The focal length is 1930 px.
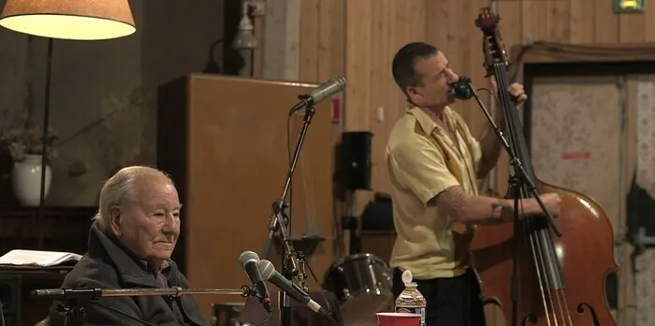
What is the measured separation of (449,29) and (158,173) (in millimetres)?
7137

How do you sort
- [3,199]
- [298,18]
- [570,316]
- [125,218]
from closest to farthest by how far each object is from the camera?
[125,218] → [570,316] → [3,199] → [298,18]

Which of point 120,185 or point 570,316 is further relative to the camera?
point 570,316

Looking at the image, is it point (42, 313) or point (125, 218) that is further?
point (42, 313)

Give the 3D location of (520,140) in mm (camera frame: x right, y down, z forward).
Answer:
(676, -77, 6758)

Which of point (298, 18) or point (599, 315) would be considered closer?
point (599, 315)

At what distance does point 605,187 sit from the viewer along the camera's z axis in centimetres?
1175

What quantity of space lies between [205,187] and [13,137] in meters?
1.00

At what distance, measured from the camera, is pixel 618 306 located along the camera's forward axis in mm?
11586

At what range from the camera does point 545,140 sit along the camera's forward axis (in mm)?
11992

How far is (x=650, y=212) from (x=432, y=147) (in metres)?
5.30

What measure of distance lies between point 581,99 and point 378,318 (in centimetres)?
745

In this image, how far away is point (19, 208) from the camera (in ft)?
31.1

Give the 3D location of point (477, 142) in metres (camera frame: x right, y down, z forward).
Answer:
(0.57, -0.08, 7.32)

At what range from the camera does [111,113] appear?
10484mm

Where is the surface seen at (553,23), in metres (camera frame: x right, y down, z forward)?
(1.38, -0.85, 11.82)

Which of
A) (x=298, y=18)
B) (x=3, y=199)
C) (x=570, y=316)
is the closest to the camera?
(x=570, y=316)

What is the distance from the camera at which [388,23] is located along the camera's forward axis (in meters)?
12.0

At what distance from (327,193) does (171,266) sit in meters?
5.47

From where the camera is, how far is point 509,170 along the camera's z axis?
11.6 m

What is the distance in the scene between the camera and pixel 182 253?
388 inches

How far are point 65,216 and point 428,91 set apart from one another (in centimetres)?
354

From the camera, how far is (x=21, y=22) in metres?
7.08
